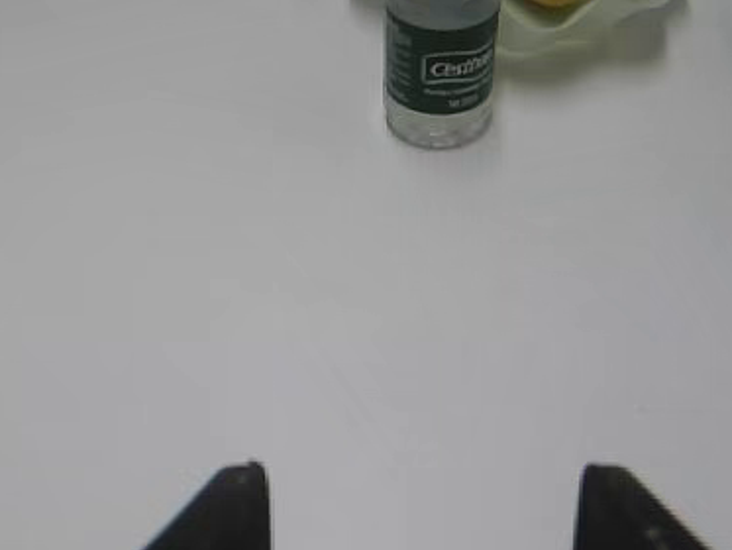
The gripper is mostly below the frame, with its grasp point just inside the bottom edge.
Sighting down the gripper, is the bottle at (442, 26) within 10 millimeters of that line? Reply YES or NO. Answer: NO
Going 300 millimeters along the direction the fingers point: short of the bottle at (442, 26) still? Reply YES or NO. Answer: YES
